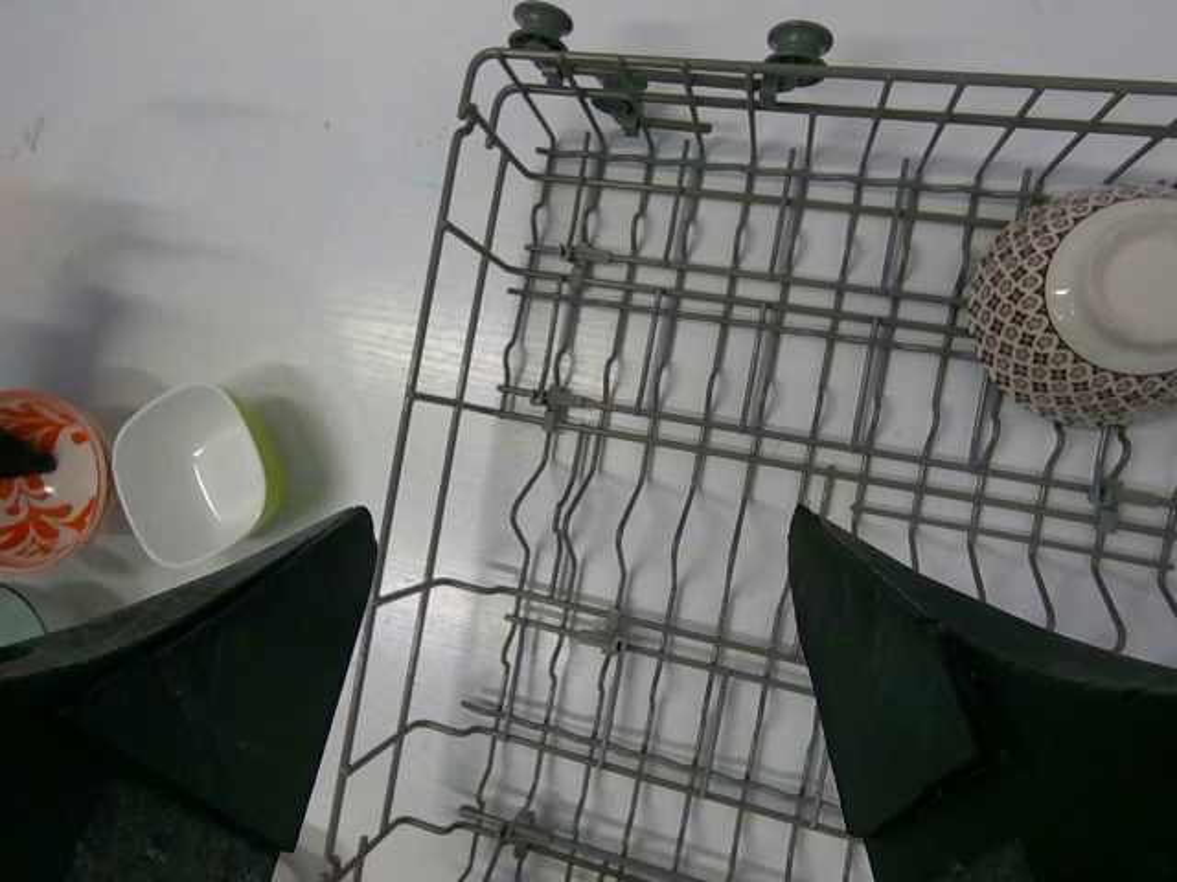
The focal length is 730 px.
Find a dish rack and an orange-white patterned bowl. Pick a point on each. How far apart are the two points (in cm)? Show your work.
Dish rack: pixel (692, 331), depth ≈ 40.6 cm
Orange-white patterned bowl: pixel (50, 513), depth ≈ 47.6 cm
Offset across the image ≈ 43.1 cm
Depth offset = 47.6 − 40.6 = 7.0 cm
Straight-line distance = √(offset across the image² + depth offset²) = √(43.1² + 7.0²) = 43.7 cm
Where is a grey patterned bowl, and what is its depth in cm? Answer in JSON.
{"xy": [1052, 377], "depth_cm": 32.6}
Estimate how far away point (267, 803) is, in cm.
10.4
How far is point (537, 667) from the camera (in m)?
0.423
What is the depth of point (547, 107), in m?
0.429
